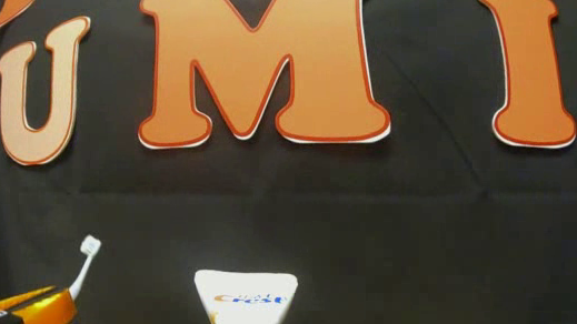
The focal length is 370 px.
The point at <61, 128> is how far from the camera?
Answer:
540 mm
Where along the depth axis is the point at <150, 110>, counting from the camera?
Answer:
508 mm
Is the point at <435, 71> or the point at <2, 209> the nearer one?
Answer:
the point at <435, 71>
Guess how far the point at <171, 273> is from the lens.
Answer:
506 mm
